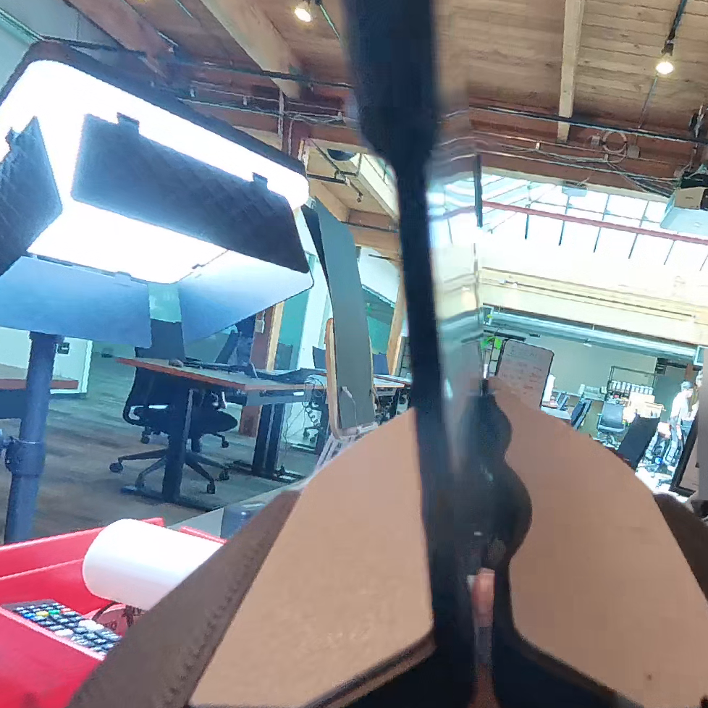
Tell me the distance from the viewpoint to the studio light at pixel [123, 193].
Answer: ~17.7 in.
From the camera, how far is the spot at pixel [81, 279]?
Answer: ~27.8 in.
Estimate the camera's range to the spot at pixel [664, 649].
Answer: ~2.3 in.
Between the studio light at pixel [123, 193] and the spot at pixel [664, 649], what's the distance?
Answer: ~17.7 in.
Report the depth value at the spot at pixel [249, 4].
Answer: ~195.6 in.
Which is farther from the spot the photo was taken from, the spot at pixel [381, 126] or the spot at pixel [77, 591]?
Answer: The spot at pixel [77, 591].
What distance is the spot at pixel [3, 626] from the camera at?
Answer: ~16.6 in.
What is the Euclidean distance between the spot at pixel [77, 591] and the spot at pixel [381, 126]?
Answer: ~24.9 in.
